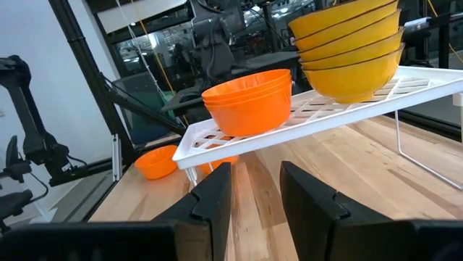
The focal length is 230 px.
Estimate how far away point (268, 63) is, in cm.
117.8
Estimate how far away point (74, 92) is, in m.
2.48
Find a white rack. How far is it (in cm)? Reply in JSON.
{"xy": [422, 86], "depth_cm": 28.6}
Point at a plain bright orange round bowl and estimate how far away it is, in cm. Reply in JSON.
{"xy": [244, 118], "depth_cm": 27.2}
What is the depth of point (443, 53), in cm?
281.0
